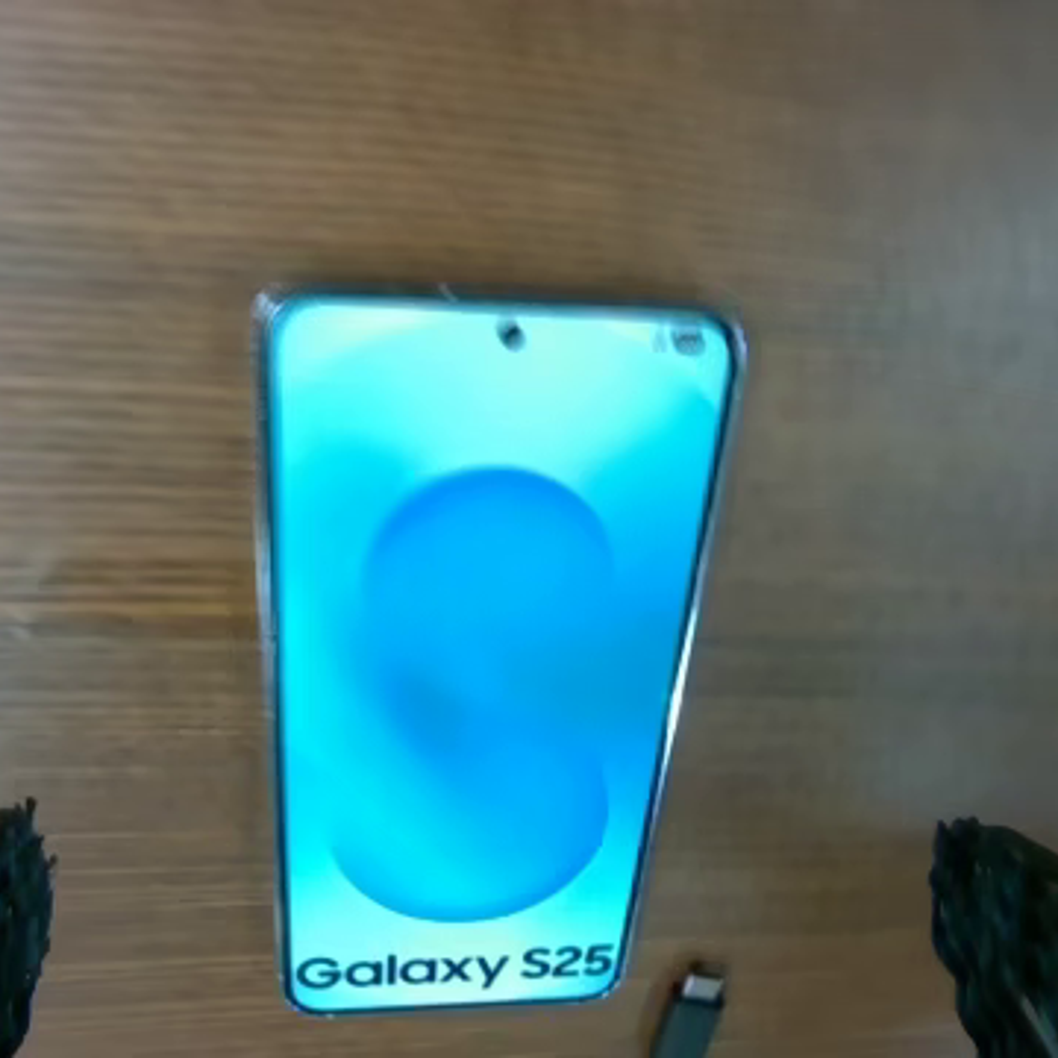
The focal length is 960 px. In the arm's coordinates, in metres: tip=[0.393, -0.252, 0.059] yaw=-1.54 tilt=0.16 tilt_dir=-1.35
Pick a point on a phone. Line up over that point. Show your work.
Phone: pixel (492, 430)
Spot straight below the gripper: (441, 582)
Offset right in the image ≈ 0.008 m
Offset up in the image ≈ 0.025 m
Image right, in the arm's axes = (cos(yaw), sin(yaw)) = (cos(-1.54), sin(-1.54)) = (0.031, -1.000)
Image up, in the arm's axes = (-sin(yaw), cos(yaw)) = (1.000, 0.031)
Move = offset right × image right + offset up × image up = 0.008 × (0.031, -1.000) + 0.025 × (1.000, 0.031) = (0.025, -0.007) m
Goal = tip + move = (0.393, -0.252) + (0.025, -0.007) = (0.418, -0.259) m
Length of the move = √(0.025² + (-0.007)²) = 0.026 m
Lined up already (within 0.02 m)? 0.026 ≥ 0.02, so no
